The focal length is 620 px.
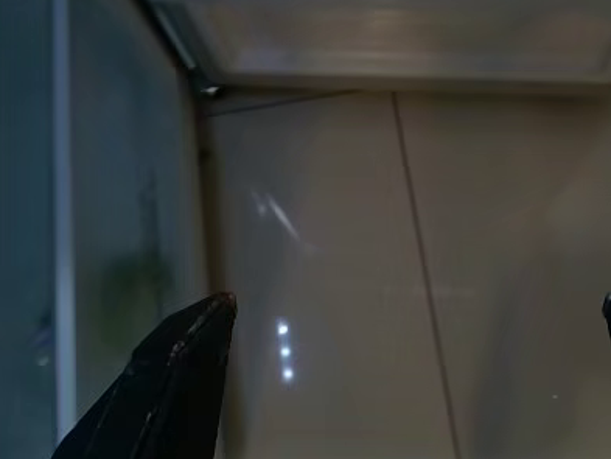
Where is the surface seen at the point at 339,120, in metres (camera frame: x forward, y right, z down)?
(0.816, 0.046, -0.142)

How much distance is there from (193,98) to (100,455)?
2.585 ft

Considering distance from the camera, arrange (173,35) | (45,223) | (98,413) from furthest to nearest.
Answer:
(173,35), (45,223), (98,413)

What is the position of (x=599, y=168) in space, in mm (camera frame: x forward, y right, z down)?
(755, 373, -77)

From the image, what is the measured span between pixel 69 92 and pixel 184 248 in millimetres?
242

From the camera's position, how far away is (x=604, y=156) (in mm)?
758

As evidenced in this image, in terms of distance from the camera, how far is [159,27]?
0.687 m

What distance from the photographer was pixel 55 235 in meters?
0.467

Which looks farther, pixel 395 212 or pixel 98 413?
pixel 395 212

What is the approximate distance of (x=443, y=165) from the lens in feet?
2.559

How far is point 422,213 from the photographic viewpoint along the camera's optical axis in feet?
2.510

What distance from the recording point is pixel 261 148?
82.1cm

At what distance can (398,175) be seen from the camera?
30.90 inches

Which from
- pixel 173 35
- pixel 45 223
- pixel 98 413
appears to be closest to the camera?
pixel 98 413

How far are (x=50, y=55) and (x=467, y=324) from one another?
504mm

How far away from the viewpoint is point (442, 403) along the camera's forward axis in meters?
0.691

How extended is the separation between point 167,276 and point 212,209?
0.173m

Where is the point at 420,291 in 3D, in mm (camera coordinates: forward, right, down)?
(735, 139, 75)

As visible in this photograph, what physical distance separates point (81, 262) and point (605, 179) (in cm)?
61.4

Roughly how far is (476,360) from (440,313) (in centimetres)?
6.8

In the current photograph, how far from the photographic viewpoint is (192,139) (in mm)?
790

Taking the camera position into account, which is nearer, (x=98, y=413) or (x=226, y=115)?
(x=98, y=413)

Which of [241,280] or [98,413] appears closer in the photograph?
[98,413]
